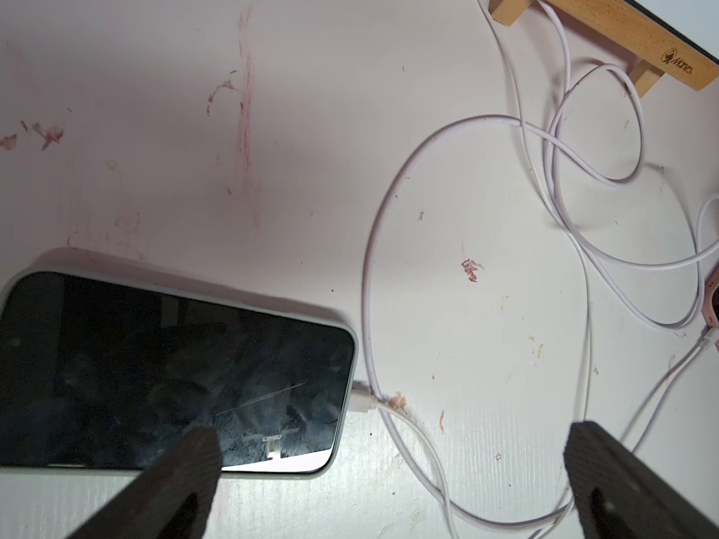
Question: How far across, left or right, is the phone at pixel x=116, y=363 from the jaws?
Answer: left 118 millimeters

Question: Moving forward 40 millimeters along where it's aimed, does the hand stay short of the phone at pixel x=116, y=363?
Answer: yes

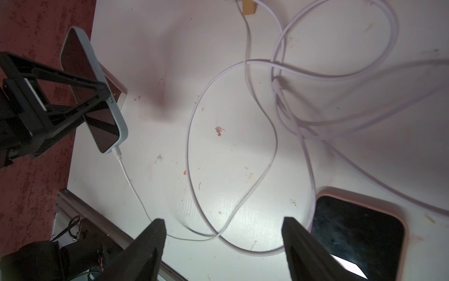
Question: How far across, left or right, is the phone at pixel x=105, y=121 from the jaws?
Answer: left 155 millimeters

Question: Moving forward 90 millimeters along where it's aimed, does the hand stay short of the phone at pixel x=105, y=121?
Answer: yes

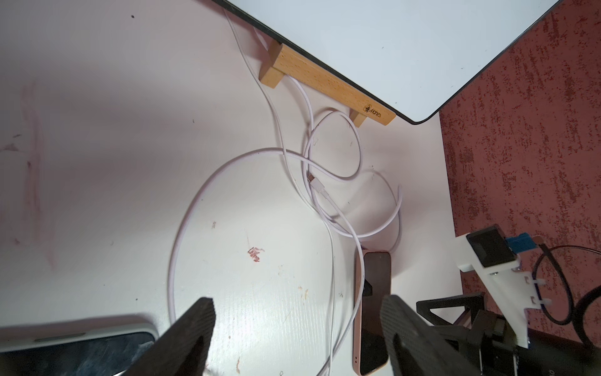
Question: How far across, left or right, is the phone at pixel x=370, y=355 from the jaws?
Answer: right 98 millimeters

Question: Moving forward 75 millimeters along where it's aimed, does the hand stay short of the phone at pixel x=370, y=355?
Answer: yes

